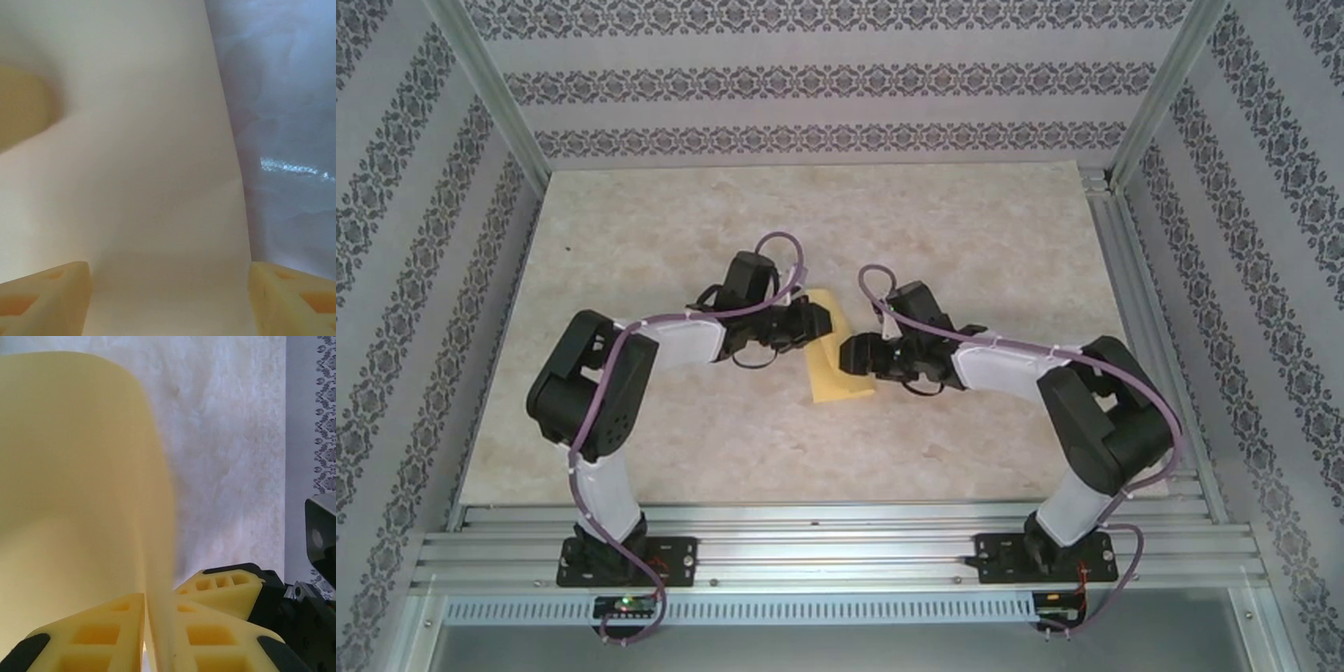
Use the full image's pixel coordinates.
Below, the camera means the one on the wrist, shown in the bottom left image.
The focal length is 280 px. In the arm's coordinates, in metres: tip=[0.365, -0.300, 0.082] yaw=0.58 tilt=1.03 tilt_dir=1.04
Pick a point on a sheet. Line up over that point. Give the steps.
Sheet: at (38, 476)
Spot straight below the gripper: (43, 573)
Error right in the picture ≈ -0.001 m
Error up in the picture ≈ 0.045 m
Picture right, in the arm's axes = (cos(yaw), sin(yaw)) = (cos(0.58), sin(0.58)) = (0.836, 0.548)
Picture up, in the arm's axes = (-sin(yaw), cos(yaw)) = (-0.548, 0.836)
Move = error right × picture right + error up × picture up = -0.001 × (0.836, 0.548) + 0.045 × (-0.548, 0.836) = (-0.025, 0.037) m
Goal = tip + move = (0.365, -0.300) + (-0.025, 0.037) = (0.340, -0.263) m
Length of the move = √((-0.025)² + 0.037²) = 0.045 m
Lined up before the move (within 0.02 m)? 0.045 ≥ 0.02, so no
